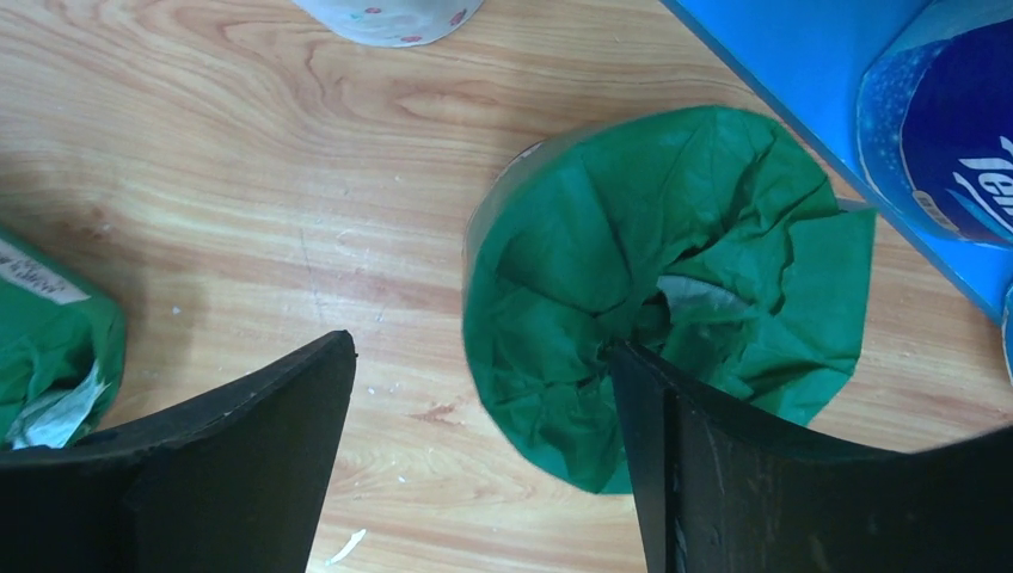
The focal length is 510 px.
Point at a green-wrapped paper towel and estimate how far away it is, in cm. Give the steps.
Location: (663, 233)
Endpoints: (468, 362), (862, 210)
Size in pixels = √((862 - 468)² + (362 - 210)²) = 422 px
Physical size ≈ 12.0 cm
Depth = focal length · physical size / size in pixels = 510 · 12.0 / 422 = 14.5 cm
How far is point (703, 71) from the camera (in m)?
0.236
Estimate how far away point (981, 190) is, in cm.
18.0
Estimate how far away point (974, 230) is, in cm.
20.1
